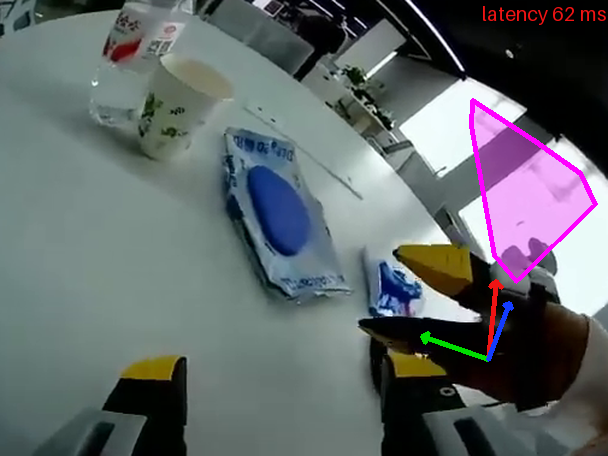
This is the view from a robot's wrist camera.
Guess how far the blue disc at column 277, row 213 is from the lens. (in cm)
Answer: Approximately 25.2 cm
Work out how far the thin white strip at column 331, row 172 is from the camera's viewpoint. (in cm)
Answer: Approximately 46.6 cm
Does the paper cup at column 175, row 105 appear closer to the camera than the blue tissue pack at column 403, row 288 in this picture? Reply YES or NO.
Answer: YES
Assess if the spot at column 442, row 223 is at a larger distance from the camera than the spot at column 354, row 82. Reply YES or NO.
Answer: NO
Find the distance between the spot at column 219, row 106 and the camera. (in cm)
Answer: Approximately 17.2 cm
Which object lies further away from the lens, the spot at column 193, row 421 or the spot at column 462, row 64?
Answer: The spot at column 462, row 64
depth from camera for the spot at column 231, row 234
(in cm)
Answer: Approximately 20.9 cm
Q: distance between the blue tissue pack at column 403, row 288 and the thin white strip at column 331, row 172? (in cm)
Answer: Approximately 24.4 cm
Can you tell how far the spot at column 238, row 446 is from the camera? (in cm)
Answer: Approximately 10.7 cm
